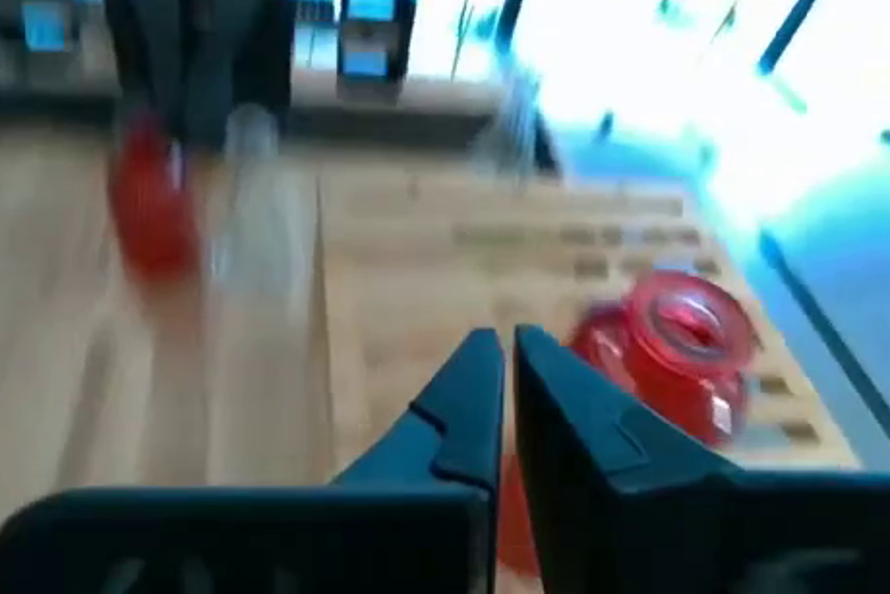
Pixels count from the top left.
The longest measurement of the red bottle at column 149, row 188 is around 11.8 cm.
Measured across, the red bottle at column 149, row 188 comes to 5.6 cm.
